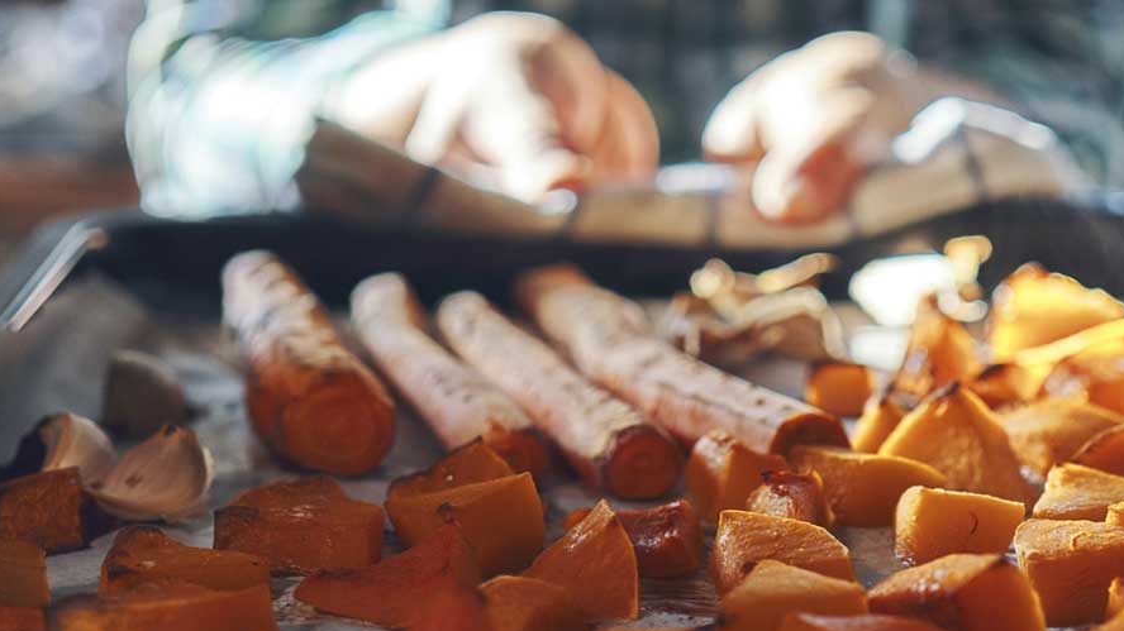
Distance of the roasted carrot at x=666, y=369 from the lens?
Depth: 54.5 cm.
